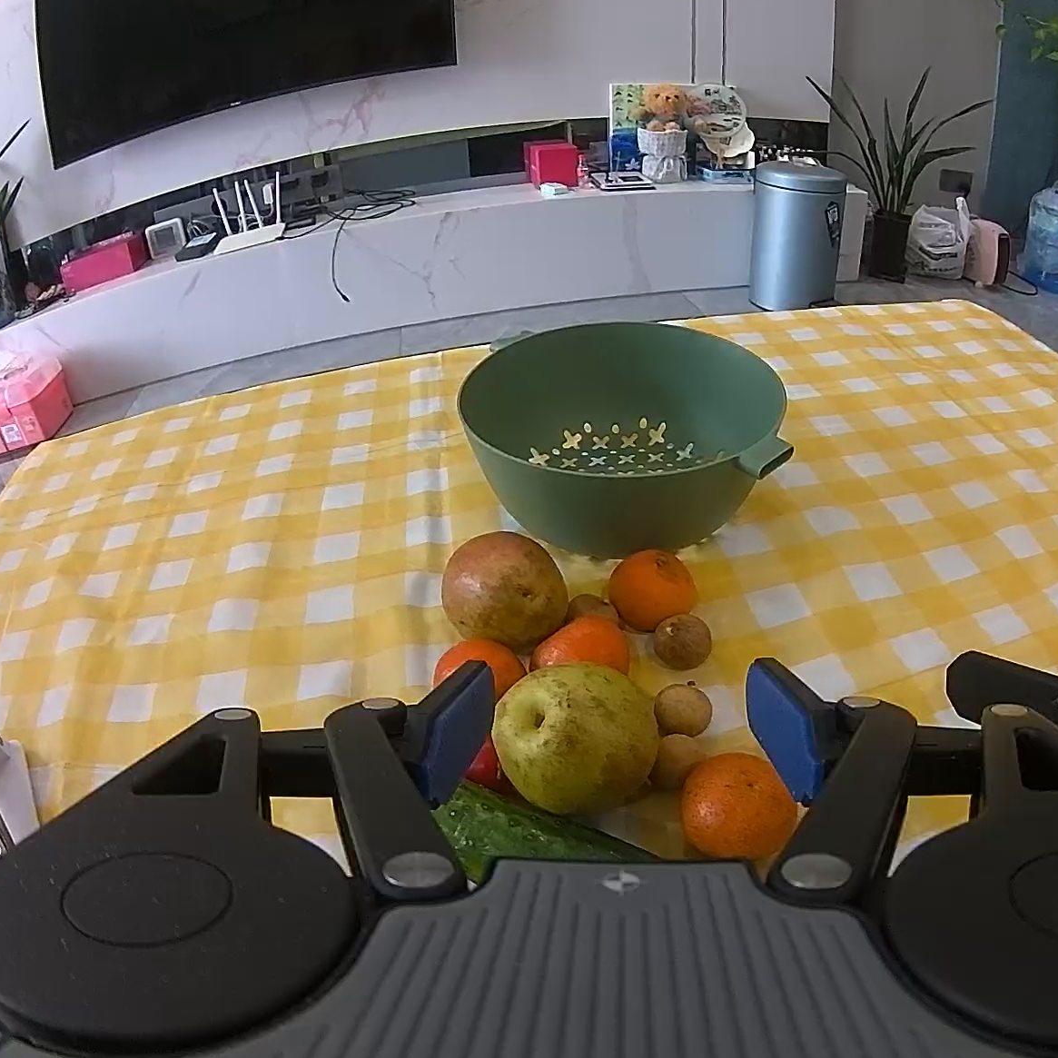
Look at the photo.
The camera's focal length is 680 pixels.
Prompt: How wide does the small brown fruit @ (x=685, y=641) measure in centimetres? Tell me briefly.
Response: Best guess: 2.8 centimetres.

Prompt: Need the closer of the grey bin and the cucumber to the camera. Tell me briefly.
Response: the cucumber

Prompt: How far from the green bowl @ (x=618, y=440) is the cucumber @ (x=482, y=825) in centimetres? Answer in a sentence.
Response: That's roughly 32.0 centimetres.

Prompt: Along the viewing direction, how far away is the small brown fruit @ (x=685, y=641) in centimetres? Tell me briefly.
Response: About 32.2 centimetres from the camera.

